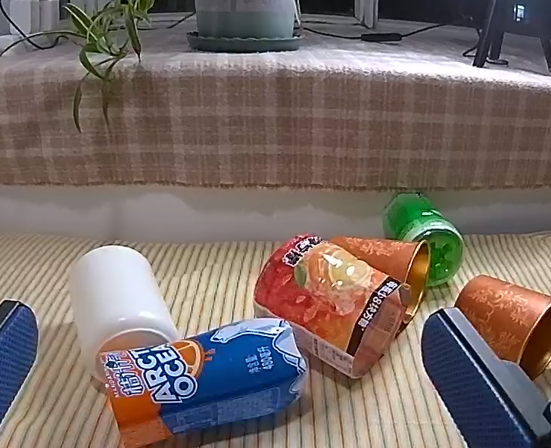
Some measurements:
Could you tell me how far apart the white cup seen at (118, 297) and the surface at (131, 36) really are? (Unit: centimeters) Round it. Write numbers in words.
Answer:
Twenty-three centimetres.
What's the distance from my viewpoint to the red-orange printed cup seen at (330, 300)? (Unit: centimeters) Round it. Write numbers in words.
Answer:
Thirty-two centimetres.
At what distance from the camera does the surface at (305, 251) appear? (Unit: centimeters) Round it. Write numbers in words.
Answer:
Thirty-four centimetres.
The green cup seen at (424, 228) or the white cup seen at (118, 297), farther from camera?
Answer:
The green cup.
